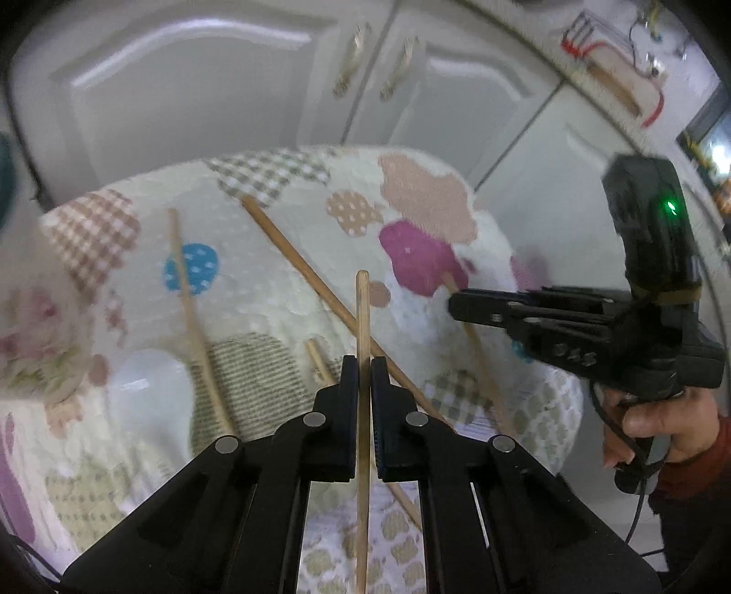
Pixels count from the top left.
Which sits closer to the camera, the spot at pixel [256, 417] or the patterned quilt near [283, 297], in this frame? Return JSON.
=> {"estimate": "spot at pixel [256, 417]"}
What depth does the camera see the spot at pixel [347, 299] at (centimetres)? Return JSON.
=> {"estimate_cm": 19.4}
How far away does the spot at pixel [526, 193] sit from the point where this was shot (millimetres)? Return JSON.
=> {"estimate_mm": 565}
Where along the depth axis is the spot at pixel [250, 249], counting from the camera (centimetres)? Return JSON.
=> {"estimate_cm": 18.6}
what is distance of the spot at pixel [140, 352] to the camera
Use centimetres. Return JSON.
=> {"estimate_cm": 13.1}
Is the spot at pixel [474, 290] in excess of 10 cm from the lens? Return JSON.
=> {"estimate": true}
